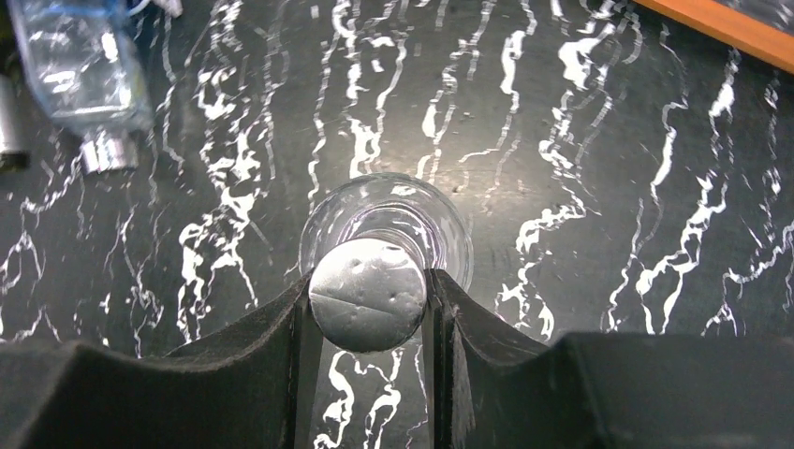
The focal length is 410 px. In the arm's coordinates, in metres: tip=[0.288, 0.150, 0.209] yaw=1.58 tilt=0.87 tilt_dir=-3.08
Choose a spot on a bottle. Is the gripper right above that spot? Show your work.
Bottle: pixel (83, 70)
Going straight down, the gripper lands at: (376, 276)
Error right in the image ≈ -0.215 m
Error up in the image ≈ 0.126 m
Image right, in the arm's axes = (cos(yaw), sin(yaw)) = (cos(1.58), sin(1.58)) = (-0.009, 1.000)
Image up, in the arm's axes = (-sin(yaw), cos(yaw)) = (-1.000, -0.009)
Move = error right × image right + error up × image up = -0.215 × (-0.009, 1.000) + 0.126 × (-1.000, -0.009) = (-0.124, -0.216) m
Target = tip + move = (0.288, 0.150) + (-0.124, -0.216) = (0.164, -0.066) m
Distance to move = √((-0.124)² + (-0.216)²) = 0.249 m
Lined up (within 0.02 m)? 0.249 ≥ 0.02, so no
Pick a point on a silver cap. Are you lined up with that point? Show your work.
Silver cap: pixel (368, 287)
Going straight down, the gripper lands at: (376, 276)
Error right in the image ≈ 0.001 m
Error up in the image ≈ 0.001 m
Image right, in the arm's axes = (cos(yaw), sin(yaw)) = (cos(1.58), sin(1.58)) = (-0.009, 1.000)
Image up, in the arm's axes = (-sin(yaw), cos(yaw)) = (-1.000, -0.009)
Move = error right × image right + error up × image up = 0.001 × (-0.009, 1.000) + 0.001 × (-1.000, -0.009) = (-0.001, 0.001) m
Target = tip + move = (0.288, 0.150) + (-0.001, 0.001) = (0.287, 0.151) m
Distance to move = √((-0.001)² + 0.001²) = 0.001 m
Lined up (within 0.02 m)? 0.001 < 0.02, so yes
